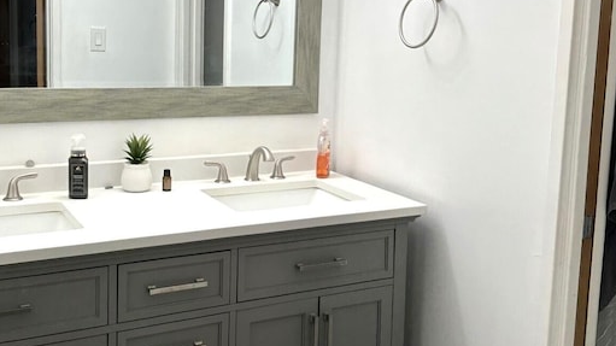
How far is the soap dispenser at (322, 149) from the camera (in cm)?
272.9
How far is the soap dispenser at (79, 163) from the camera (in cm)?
229.5
